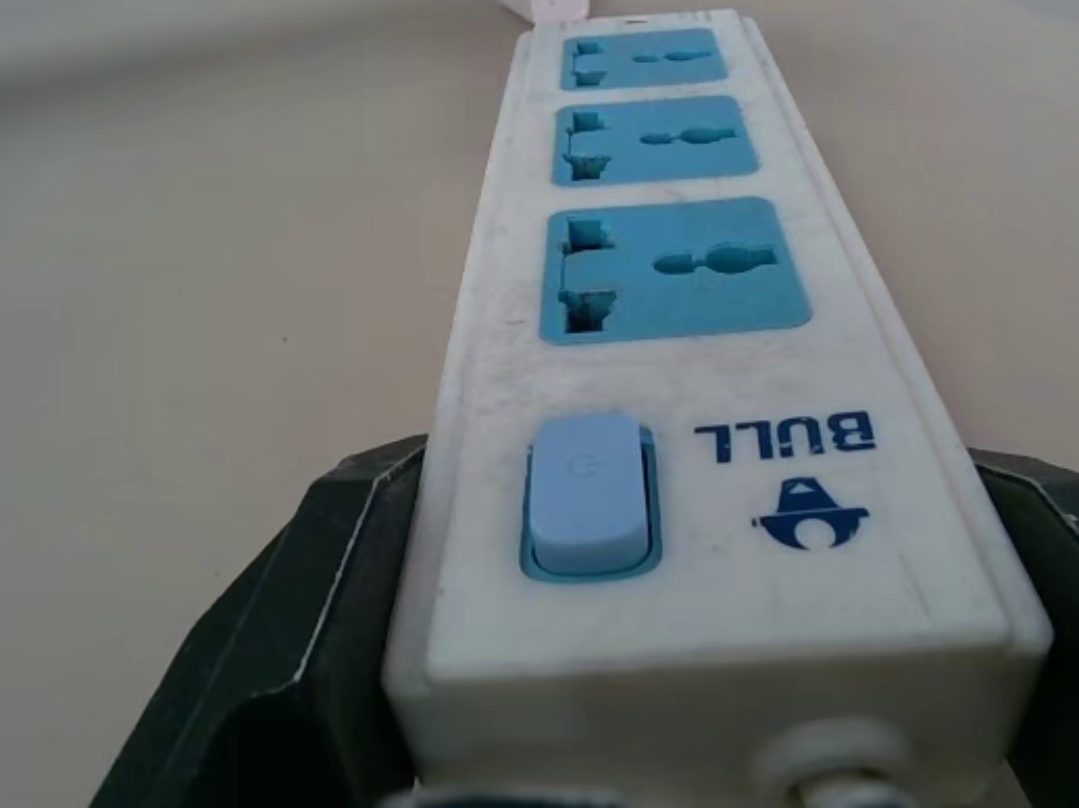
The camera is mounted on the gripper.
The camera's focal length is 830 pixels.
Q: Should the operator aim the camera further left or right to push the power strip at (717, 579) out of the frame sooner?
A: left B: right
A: A
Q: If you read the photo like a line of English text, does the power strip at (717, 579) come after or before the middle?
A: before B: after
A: B
